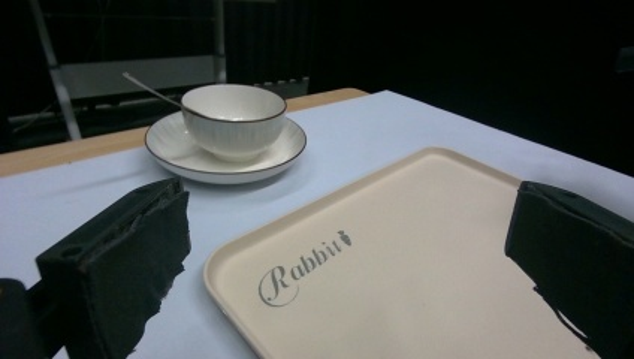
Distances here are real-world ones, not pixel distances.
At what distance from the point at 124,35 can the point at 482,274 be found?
1971 mm

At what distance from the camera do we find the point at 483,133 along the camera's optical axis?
0.568 meters

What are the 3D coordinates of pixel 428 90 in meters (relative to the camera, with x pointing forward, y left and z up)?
(1.245, -0.428, 0.344)

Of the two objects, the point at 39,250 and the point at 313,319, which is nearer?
the point at 313,319

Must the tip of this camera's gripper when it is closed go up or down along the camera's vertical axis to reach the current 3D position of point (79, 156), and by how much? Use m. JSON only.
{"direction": "up", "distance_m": 0.037}

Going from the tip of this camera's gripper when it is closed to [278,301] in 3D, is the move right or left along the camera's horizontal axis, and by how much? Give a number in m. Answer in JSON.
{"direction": "left", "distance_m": 0.036}

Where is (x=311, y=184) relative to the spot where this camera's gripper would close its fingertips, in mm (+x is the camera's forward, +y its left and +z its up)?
(254, 16, 2)

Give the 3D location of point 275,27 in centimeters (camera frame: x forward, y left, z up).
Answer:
(242.2, 30.8, 114.0)

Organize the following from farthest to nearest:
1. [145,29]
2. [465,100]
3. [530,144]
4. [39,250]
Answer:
[145,29] → [465,100] → [530,144] → [39,250]

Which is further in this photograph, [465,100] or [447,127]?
[465,100]

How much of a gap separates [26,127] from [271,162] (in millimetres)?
1815

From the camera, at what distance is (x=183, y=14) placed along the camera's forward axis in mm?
1810

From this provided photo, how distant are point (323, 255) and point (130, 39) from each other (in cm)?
190.2

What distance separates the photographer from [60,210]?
0.284 m

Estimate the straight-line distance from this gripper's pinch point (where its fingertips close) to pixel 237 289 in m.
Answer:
0.153

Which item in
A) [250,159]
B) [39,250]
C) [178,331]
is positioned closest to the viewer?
[178,331]

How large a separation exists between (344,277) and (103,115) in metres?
2.010

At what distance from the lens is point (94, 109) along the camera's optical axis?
1850 millimetres

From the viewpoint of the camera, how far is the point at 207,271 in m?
0.229

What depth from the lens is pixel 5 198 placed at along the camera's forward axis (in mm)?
289

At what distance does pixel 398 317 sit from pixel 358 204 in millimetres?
134

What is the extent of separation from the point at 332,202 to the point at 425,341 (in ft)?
0.513

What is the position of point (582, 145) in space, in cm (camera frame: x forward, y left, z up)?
(87.7, -72.3, 9.3)

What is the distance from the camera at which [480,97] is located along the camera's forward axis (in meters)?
1.079

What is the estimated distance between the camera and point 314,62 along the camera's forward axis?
1.609 m

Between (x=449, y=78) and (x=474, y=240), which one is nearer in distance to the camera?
(x=474, y=240)

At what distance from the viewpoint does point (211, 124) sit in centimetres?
31.6
